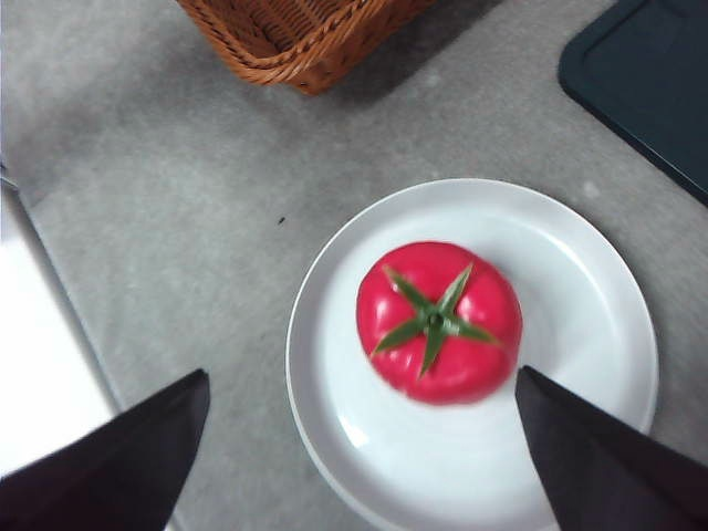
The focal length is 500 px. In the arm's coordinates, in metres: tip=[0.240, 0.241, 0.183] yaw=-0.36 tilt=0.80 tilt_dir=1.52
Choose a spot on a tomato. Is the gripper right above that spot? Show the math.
Tomato: pixel (439, 321)
Going straight down, the gripper lands at: (450, 427)
Gap right in the picture ~ 0.005 m, after correcting for the viewing angle (in raw pixels, the point is left of the landing spot)
Gap up in the picture ~ 0.039 m
Picture right, in the arm's axes = (cos(yaw), sin(yaw)) = (cos(-0.36), sin(-0.36)) = (0.936, -0.352)
Picture up, in the arm's axes = (-sin(yaw), cos(yaw)) = (0.352, 0.936)
Move = gap right * picture right + gap up * picture up = 0.005 * (0.936, -0.352) + 0.039 * (0.352, 0.936) = (0.018, 0.035) m
New position = tip + move = (0.240, 0.241) + (0.018, 0.035) = (0.258, 0.276) m
Distance to move = sqrt(0.018**2 + 0.035**2) = 0.039 m
Lined up (within 0.02 m)? 0.039 >= 0.02, so no
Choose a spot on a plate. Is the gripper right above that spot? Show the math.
Plate: pixel (575, 288)
Going straight down, the gripper lands at: (450, 427)
Gap right in the picture ~ 0.069 m
Gap up in the picture ~ 0.069 m
Picture right, in the arm's axes = (cos(yaw), sin(yaw)) = (cos(-0.36), sin(-0.36)) = (0.936, -0.352)
Picture up, in the arm's axes = (-sin(yaw), cos(yaw)) = (0.352, 0.936)
Move = gap right * picture right + gap up * picture up = 0.069 * (0.936, -0.352) + 0.069 * (0.352, 0.936) = (0.089, 0.040) m
New position = tip + move = (0.240, 0.241) + (0.089, 0.040) = (0.329, 0.281) m
Distance to move = sqrt(0.089**2 + 0.040**2) = 0.098 m
Lined up (within 0.02 m)? 0.098 >= 0.02, so no
